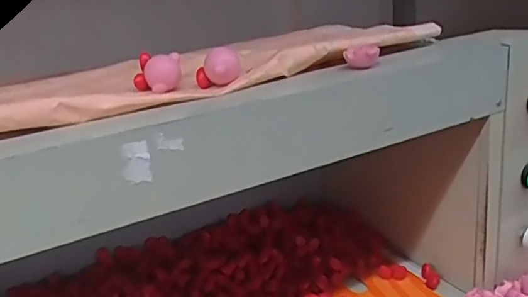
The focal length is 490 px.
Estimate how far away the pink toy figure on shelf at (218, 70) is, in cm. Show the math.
Endpoints: (196, 72), (241, 71)
Real size ≈ 3.6 cm
Size in pixels = √((241 − 196)² + (72 − 71)²) = 45 px
Distance from the camera = focal length × real size ÷ size in pixels = 490 × 3.6 ÷ 45 = 39.2 cm
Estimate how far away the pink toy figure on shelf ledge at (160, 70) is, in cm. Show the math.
Endpoints: (134, 76), (181, 76)
Real size ≈ 3.8 cm
Size in pixels = 181 − 134 = 47 px
Distance from the camera = focal length × real size ÷ size in pixels = 490 × 3.8 ÷ 47 = 39.6 cm
